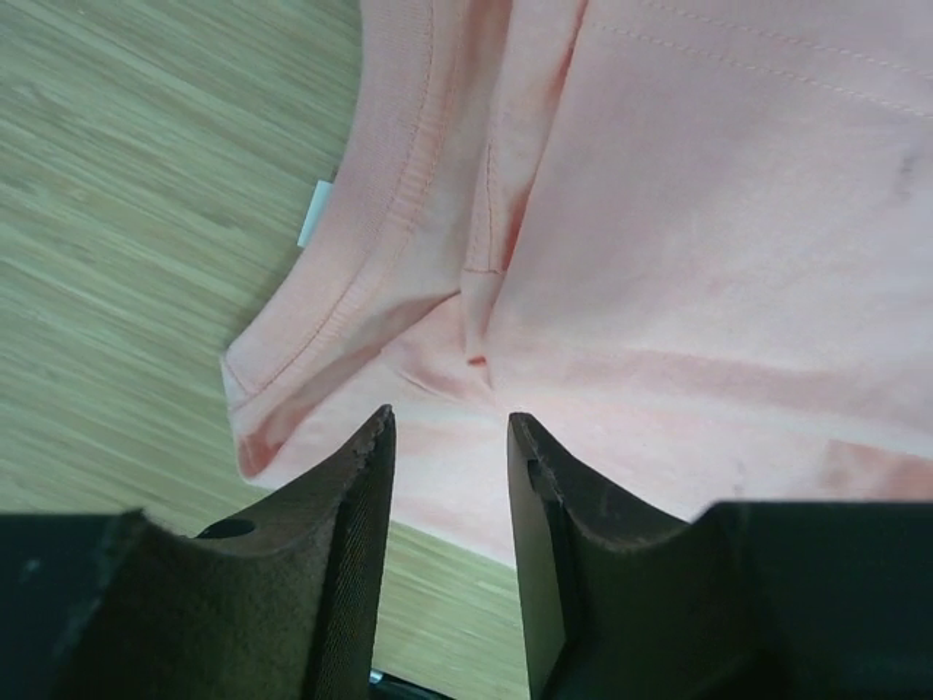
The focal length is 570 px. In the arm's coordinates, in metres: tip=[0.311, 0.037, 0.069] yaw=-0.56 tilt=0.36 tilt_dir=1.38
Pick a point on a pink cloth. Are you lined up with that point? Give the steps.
Pink cloth: at (636, 222)
Spot straight below the gripper: (472, 343)
Gap right in the image ≈ 0.044 m
Gap up in the image ≈ 0.045 m
Image right, in the arm's axes = (cos(yaw), sin(yaw)) = (cos(-0.56), sin(-0.56)) = (0.847, -0.531)
Image up, in the arm's axes = (-sin(yaw), cos(yaw)) = (0.531, 0.847)
Move = gap right × image right + gap up × image up = 0.044 × (0.847, -0.531) + 0.045 × (0.531, 0.847) = (0.061, 0.015) m
New position = tip + move = (0.311, 0.037) + (0.061, 0.015) = (0.372, 0.052) m
Distance to move = √(0.061² + 0.015²) = 0.063 m
Lined up (within 0.02 m)? 0.063 ≥ 0.02, so no
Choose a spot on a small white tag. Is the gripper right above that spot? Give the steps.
Small white tag: at (322, 190)
Spot straight below the gripper: (472, 343)
Gap right in the image ≈ -0.048 m
Gap up in the image ≈ 0.044 m
Image right, in the arm's axes = (cos(yaw), sin(yaw)) = (cos(-0.56), sin(-0.56)) = (0.847, -0.531)
Image up, in the arm's axes = (-sin(yaw), cos(yaw)) = (0.531, 0.847)
Move = gap right × image right + gap up × image up = -0.048 × (0.847, -0.531) + 0.044 × (0.531, 0.847) = (-0.017, 0.063) m
New position = tip + move = (0.311, 0.037) + (-0.017, 0.063) = (0.294, 0.100) m
Distance to move = √((-0.017)² + 0.063²) = 0.065 m
Lined up (within 0.02 m)? 0.065 ≥ 0.02, so no
